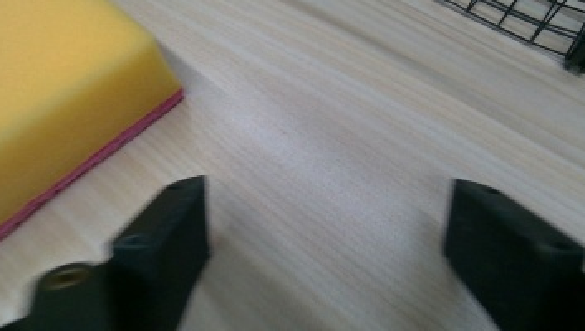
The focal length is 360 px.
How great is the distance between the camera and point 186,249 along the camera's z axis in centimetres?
7.4

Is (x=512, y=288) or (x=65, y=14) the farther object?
(x=65, y=14)

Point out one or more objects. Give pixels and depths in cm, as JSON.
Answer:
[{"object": "sponge", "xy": [32, 98], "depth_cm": 9.3}]

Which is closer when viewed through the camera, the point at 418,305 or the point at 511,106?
the point at 418,305

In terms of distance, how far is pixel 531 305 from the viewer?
0.204ft

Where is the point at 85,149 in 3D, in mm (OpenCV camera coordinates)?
(-63, -5, 109)

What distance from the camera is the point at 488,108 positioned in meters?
0.126

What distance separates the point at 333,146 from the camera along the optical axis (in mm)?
120

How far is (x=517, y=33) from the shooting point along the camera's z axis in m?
0.141

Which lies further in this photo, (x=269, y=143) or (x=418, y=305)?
(x=269, y=143)

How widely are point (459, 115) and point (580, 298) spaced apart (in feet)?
0.252

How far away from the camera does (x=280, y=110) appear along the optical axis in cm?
12.6

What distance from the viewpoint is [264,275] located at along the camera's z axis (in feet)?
0.333

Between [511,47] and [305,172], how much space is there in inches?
3.76

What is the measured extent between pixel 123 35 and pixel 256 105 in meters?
0.046

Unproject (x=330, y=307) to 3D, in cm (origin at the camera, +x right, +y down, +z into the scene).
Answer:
(1.0, 3.9, 9.8)

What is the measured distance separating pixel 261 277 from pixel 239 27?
9.7cm

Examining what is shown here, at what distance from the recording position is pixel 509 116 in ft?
0.409
